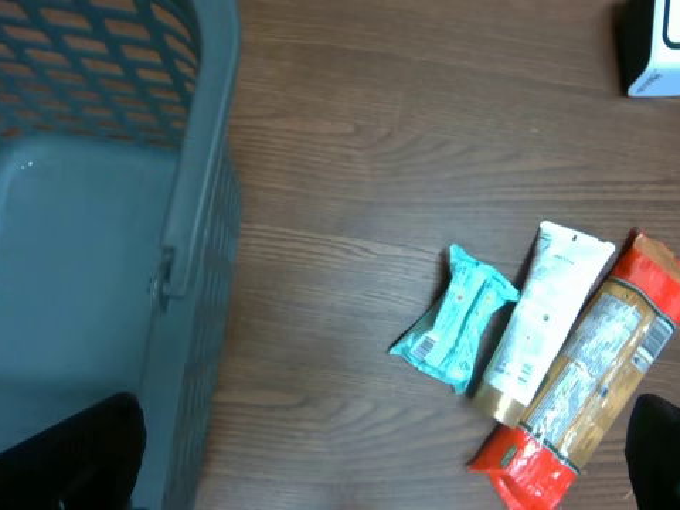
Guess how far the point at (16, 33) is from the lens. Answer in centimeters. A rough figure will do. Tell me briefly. The range from the camera to the point at (16, 33) is 31 centimeters.
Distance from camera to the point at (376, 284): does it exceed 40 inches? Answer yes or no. no
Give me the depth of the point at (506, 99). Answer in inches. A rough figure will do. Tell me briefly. The point at (506, 99) lies at roughly 20 inches from the camera.
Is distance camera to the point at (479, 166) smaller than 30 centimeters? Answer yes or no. no
